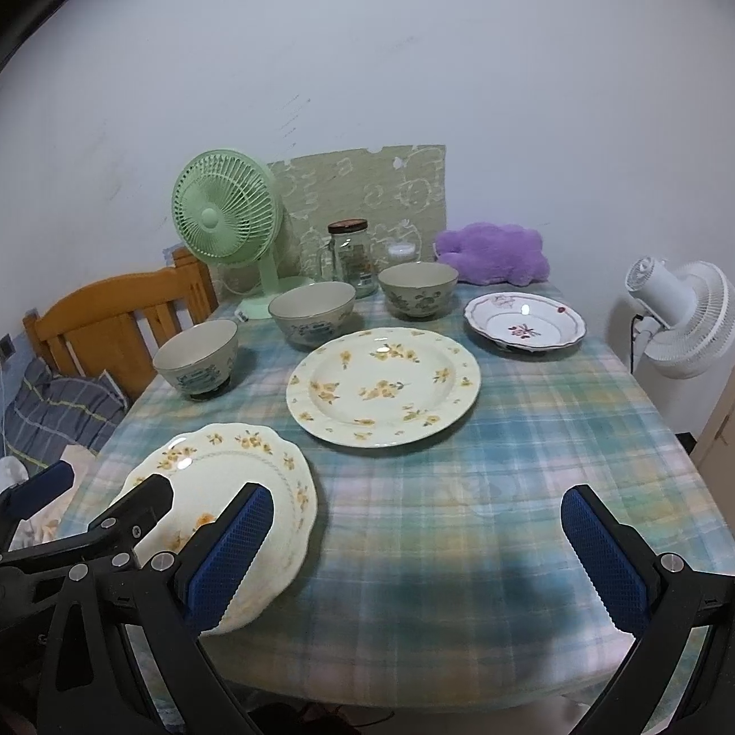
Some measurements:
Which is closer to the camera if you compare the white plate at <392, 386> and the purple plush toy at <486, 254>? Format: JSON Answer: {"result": "white plate"}
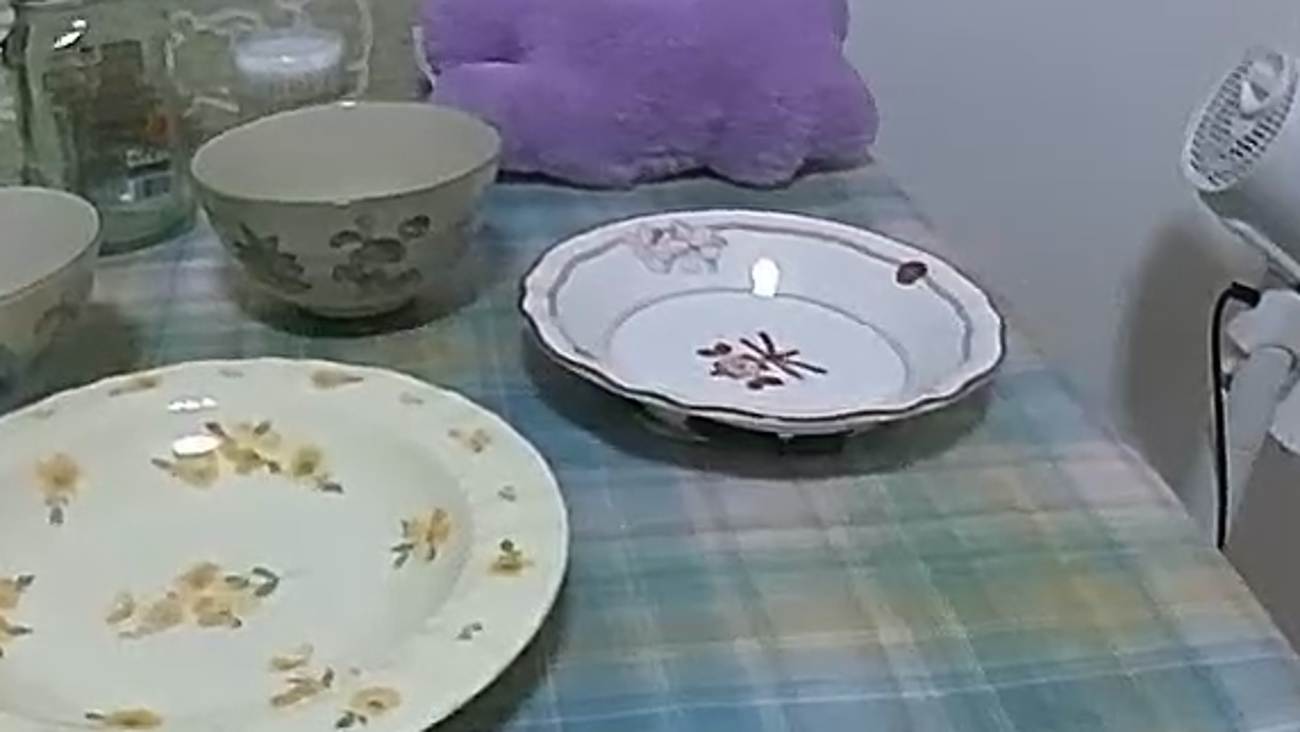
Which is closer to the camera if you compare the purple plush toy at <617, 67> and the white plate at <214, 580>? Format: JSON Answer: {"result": "white plate"}
